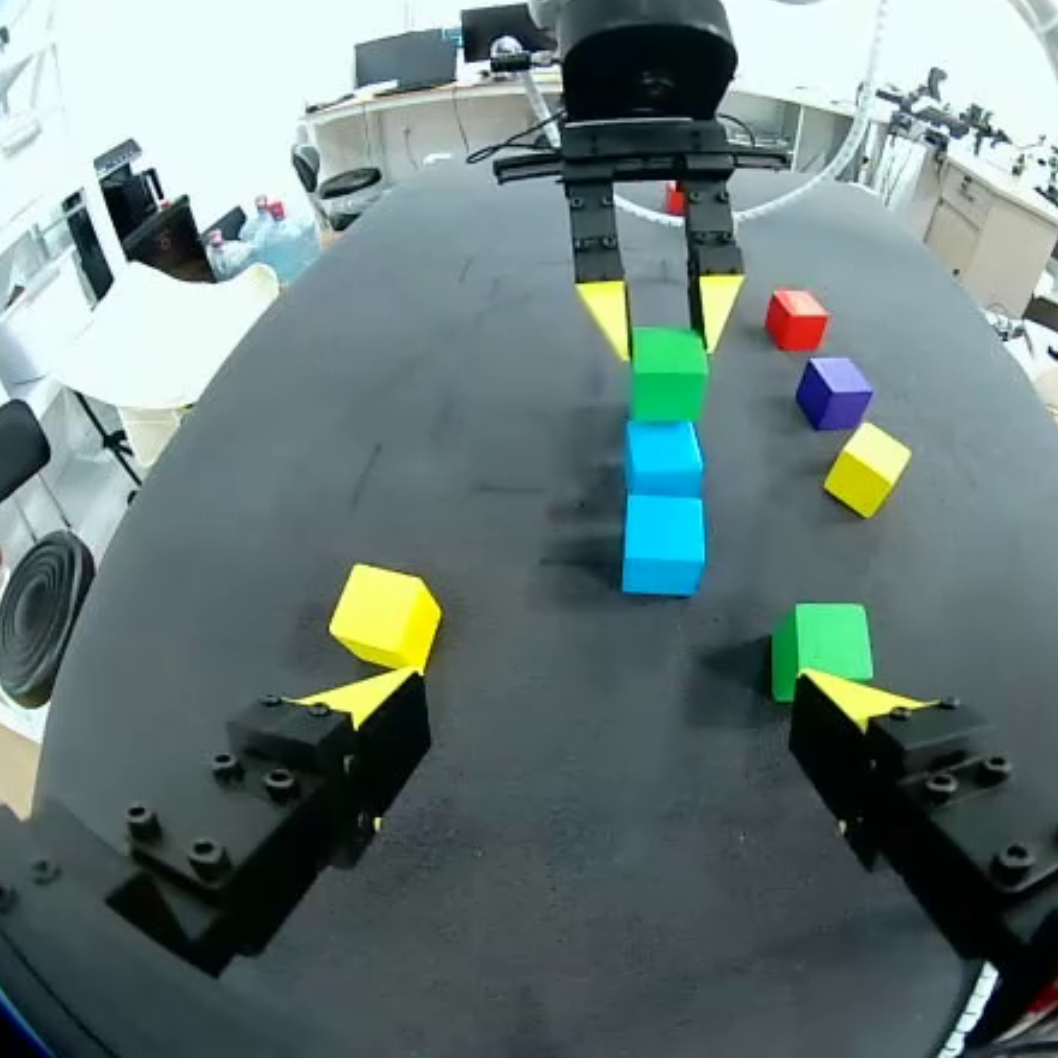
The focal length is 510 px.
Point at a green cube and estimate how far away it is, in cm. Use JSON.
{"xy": [667, 354], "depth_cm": 21.7}
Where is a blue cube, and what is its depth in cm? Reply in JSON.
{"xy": [667, 539], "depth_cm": 19.4}
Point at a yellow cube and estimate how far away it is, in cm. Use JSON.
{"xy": [864, 474], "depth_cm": 22.4}
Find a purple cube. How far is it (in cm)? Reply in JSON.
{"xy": [833, 390], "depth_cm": 25.2}
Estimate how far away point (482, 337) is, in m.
0.322
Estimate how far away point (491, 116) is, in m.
2.297
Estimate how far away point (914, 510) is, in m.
0.241
